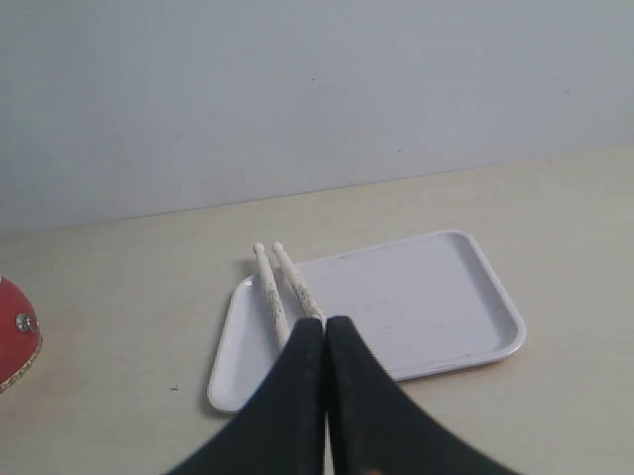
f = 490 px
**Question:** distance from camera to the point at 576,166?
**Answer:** 59.4 cm

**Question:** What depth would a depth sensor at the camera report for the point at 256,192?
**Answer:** 76.4 cm

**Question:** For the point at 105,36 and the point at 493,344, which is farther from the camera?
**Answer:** the point at 105,36

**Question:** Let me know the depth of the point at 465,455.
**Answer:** 6.4 cm

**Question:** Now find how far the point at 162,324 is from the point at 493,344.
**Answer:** 34.1 cm

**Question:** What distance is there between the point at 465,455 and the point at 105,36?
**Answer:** 73.9 cm

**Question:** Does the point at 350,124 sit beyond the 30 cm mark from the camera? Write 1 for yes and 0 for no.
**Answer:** 1

